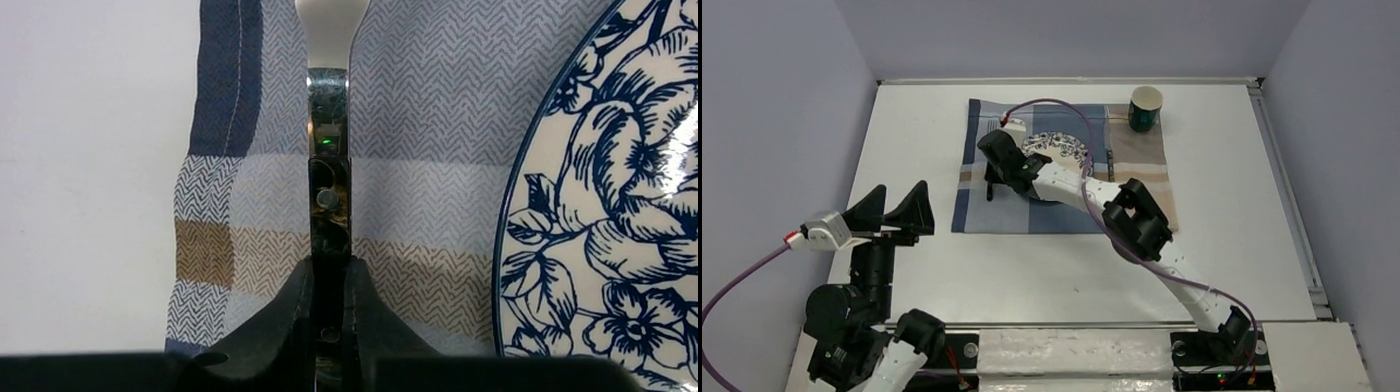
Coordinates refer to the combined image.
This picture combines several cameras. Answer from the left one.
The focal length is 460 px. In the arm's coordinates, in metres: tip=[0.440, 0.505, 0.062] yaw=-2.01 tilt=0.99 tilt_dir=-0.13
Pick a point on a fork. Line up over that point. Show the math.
Fork: at (332, 10)
Spot straight below the gripper: (352, 268)
Gap right in the image ~ 0.014 m, ignoring height (the point only appears left of the landing spot because of the viewpoint)
Gap up in the image ~ 0.071 m
Image right, in the arm's axes = (cos(yaw), sin(yaw)) = (cos(-2.01), sin(-2.01)) = (-0.425, -0.905)
Image up, in the arm's axes = (-sin(yaw), cos(yaw)) = (0.905, -0.425)
Move = gap right * image right + gap up * image up = 0.014 * (-0.425, -0.905) + 0.071 * (0.905, -0.425) = (0.058, -0.043) m
Goal = tip + move = (0.440, 0.505) + (0.058, -0.043) = (0.498, 0.462) m
Distance to move = sqrt(0.058**2 + (-0.043)**2) = 0.072 m
Lined up before moving (within 0.02 m)? 0.072 >= 0.02, so no
